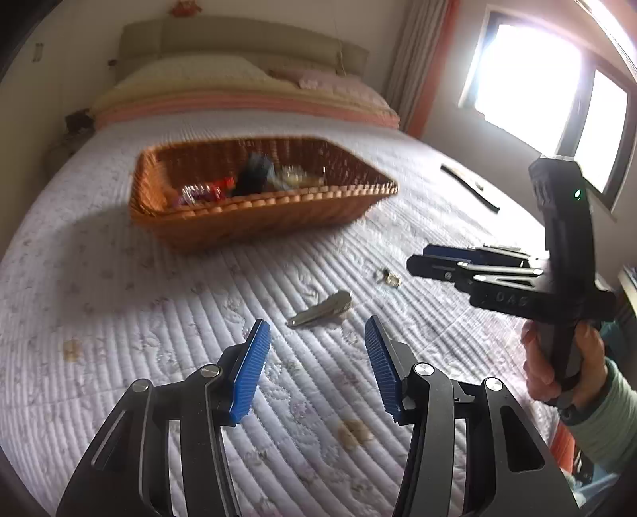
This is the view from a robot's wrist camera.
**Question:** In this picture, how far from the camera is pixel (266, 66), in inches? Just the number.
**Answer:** 47.9

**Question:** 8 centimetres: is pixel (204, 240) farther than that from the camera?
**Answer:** yes

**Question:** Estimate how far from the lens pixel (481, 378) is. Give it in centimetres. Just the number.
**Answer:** 16.8

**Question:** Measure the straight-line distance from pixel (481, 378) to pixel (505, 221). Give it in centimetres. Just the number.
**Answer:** 60.3

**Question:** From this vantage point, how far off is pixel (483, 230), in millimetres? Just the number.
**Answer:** 429

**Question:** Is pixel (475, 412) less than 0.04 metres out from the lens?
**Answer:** no

